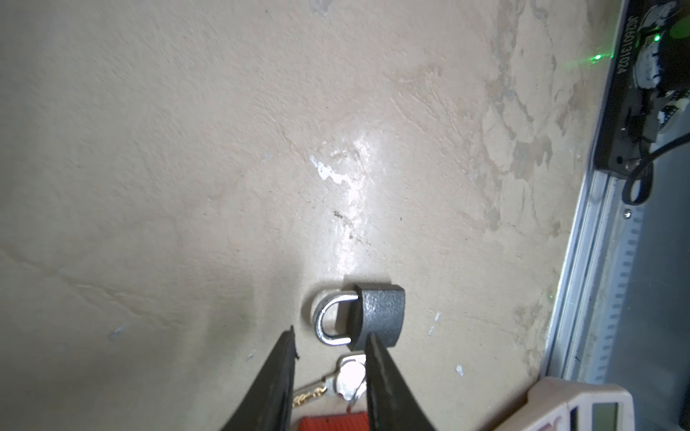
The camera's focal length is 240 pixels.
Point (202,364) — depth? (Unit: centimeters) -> ~10.7 centimeters.
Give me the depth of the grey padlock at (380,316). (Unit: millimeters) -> ~127 millimeters.
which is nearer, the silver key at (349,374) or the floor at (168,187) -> The floor.
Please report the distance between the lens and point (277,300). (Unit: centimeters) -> ~11.7 centimeters.
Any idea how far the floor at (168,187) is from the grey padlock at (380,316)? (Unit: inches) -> ~4.4 inches.
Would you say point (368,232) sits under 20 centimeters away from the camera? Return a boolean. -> True
